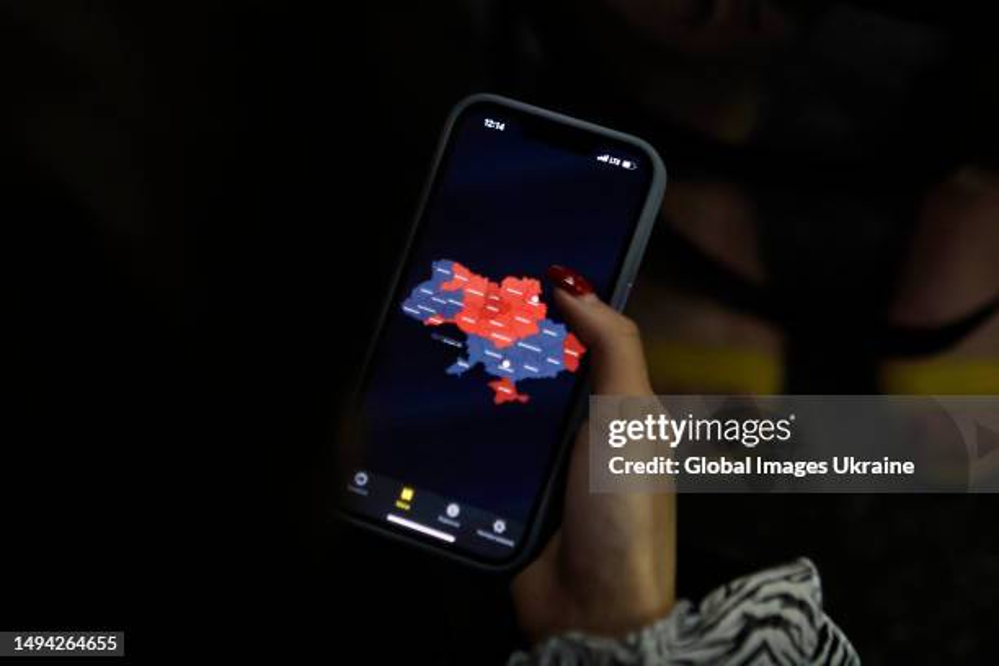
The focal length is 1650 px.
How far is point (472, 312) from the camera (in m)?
0.54
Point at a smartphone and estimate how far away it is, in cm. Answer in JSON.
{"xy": [493, 330], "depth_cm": 53.4}
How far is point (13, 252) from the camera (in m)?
0.52
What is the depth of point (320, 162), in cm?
55.6
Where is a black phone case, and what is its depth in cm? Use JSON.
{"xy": [581, 404], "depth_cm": 53.0}
